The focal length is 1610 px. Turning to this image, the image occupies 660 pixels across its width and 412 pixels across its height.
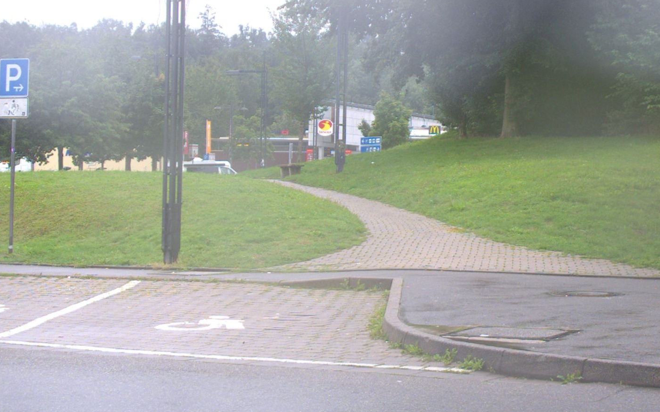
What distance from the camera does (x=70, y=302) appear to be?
1846 cm

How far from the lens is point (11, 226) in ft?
93.7

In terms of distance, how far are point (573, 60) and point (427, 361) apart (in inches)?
1320

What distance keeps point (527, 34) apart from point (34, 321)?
3144cm

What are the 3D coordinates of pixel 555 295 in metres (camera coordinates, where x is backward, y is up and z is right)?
(-17.08, -0.95, 2.38)

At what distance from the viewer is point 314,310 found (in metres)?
17.2

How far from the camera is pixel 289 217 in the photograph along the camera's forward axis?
2656cm

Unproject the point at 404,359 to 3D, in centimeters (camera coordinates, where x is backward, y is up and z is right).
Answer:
(-1301, -123, 60)

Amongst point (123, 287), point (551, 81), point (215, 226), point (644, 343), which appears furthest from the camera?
point (551, 81)

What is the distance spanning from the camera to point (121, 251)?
998 inches

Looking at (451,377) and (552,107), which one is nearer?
(451,377)

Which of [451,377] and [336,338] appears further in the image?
[336,338]

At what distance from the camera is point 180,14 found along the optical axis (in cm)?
2324

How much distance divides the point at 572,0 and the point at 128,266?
3044 cm

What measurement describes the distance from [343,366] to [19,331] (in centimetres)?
417

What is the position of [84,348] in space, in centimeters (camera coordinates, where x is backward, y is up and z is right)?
(-1401, -124, -214)

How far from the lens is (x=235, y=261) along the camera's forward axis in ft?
76.4

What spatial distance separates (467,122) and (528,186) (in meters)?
22.8

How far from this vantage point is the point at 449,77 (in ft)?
163

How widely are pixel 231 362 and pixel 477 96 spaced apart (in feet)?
135

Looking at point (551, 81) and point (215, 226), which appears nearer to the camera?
point (215, 226)

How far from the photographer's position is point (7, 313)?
17254mm

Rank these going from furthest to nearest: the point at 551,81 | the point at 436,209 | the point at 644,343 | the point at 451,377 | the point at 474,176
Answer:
the point at 551,81, the point at 474,176, the point at 436,209, the point at 644,343, the point at 451,377
